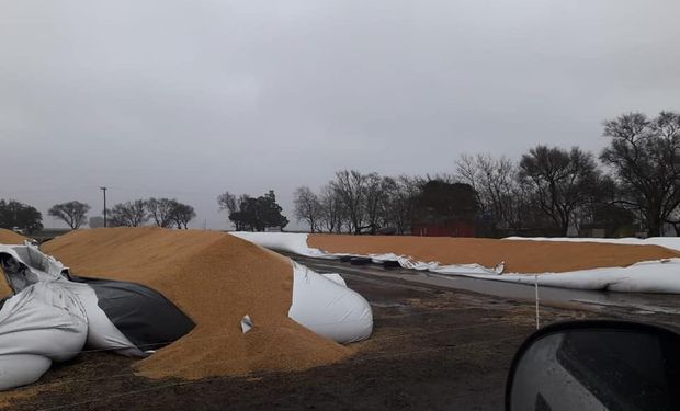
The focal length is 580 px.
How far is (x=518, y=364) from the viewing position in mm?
2062

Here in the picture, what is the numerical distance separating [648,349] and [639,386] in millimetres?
104

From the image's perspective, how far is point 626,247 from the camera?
2045 cm

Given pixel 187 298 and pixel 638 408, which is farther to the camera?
pixel 187 298

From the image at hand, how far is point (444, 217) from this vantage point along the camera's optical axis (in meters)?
71.2

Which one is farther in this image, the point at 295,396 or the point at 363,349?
the point at 363,349

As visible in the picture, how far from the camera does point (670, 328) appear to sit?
157cm

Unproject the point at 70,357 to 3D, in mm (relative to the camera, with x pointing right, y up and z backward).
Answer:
(-3205, -1815, -6906)

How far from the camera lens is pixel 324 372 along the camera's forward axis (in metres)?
6.54

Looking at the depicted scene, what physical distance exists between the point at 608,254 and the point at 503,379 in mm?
15817

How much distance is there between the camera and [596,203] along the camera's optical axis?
64.4 metres

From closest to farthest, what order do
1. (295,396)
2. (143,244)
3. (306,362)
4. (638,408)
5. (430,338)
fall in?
(638,408), (295,396), (306,362), (430,338), (143,244)

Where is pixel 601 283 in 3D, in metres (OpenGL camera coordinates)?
(8.45, -2.52, -18.75)

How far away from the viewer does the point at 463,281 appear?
22688 millimetres

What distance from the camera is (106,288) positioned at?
8211mm

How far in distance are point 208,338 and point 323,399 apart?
2.20m

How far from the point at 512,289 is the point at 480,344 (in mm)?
11528

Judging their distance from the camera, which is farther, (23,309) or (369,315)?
(369,315)

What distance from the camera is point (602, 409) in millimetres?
1663

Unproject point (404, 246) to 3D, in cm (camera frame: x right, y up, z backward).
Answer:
(361, -228, -3262)

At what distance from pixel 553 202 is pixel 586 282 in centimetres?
4975

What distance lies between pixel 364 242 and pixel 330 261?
3.20m

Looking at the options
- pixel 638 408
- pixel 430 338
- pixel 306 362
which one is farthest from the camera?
pixel 430 338
